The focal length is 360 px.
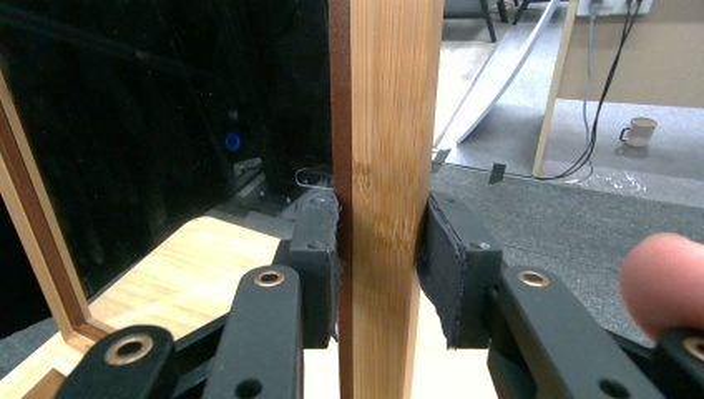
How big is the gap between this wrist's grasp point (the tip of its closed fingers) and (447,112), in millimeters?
1995

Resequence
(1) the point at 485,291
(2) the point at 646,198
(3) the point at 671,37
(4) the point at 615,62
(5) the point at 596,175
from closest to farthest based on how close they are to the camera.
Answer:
(1) the point at 485,291, (3) the point at 671,37, (4) the point at 615,62, (2) the point at 646,198, (5) the point at 596,175

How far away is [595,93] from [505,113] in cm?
69.6

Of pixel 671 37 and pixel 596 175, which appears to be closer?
pixel 671 37

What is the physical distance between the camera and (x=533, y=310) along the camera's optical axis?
62 millimetres

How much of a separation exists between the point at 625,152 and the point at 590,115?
0.911 ft

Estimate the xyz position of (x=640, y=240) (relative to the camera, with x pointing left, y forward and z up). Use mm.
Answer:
(-919, 1139, -131)

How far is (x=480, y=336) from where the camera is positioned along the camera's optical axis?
78 mm

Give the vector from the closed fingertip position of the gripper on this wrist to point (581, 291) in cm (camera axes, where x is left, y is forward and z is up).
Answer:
(-65.0, 91.2, -25.8)

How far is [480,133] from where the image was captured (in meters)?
1.761

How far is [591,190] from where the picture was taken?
1.342m

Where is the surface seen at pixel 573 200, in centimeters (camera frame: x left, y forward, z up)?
(-81.7, 131.9, -0.5)

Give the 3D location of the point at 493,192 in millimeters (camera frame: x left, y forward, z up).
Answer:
(-559, 1415, 28)

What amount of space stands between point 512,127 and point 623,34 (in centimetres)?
72.9

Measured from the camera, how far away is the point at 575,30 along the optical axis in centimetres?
111.2

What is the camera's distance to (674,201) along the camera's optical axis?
1245 millimetres

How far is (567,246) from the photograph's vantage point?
3.785 ft

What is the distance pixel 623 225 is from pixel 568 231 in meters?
0.182

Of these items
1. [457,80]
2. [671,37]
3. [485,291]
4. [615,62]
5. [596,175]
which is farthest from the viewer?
[457,80]

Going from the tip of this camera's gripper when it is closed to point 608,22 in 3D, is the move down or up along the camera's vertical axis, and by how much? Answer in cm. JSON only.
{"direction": "up", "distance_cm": 52.8}

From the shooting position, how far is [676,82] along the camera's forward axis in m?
1.061

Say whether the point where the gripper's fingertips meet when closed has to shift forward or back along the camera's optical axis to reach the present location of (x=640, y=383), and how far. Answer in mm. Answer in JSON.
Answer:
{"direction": "back", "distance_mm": 64}

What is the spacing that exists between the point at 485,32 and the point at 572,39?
2.005 meters

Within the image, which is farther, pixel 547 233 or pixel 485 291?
pixel 547 233

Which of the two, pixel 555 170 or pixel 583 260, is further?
pixel 555 170

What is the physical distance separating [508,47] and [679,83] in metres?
1.696

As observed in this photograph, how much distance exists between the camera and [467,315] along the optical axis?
0.077 m
